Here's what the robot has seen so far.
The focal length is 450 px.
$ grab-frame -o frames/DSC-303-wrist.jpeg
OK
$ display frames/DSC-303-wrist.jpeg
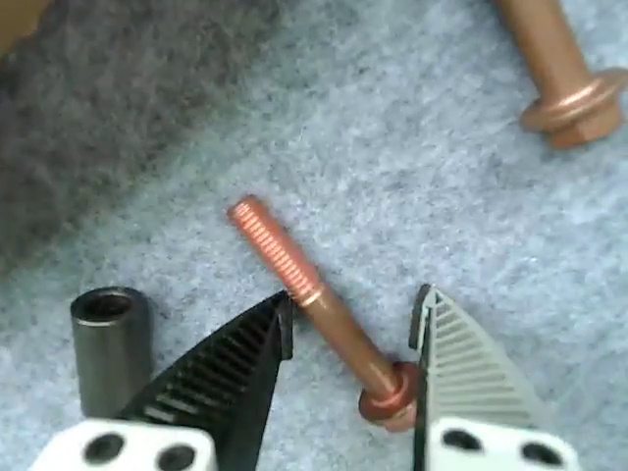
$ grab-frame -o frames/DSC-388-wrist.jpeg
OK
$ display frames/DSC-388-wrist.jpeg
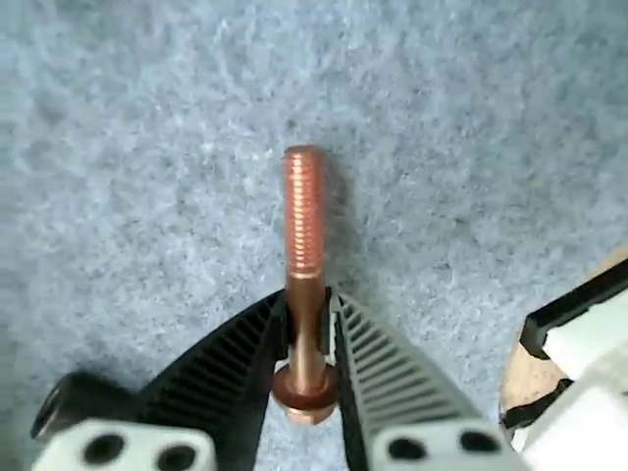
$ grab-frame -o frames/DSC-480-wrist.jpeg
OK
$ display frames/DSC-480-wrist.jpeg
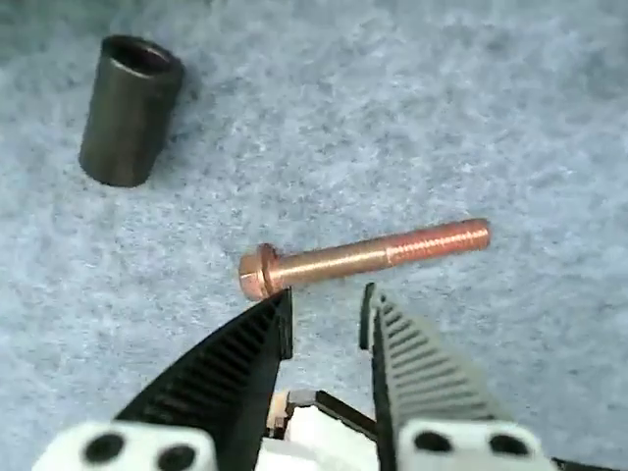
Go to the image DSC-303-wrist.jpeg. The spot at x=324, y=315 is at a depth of 12.9 cm.
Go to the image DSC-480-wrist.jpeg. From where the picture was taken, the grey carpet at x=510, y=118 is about 10.7 cm away.
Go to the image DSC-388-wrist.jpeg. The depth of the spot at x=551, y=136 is 12.6 cm.
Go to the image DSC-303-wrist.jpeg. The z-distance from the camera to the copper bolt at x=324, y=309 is 12.9 cm.
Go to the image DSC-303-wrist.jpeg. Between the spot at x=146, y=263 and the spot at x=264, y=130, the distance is 5.5 cm.
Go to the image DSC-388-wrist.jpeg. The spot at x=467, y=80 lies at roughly 11.1 cm from the camera.
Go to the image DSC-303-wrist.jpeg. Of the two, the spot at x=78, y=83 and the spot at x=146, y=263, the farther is the spot at x=146, y=263.
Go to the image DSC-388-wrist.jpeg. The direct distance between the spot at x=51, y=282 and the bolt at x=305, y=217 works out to 6.9 cm.
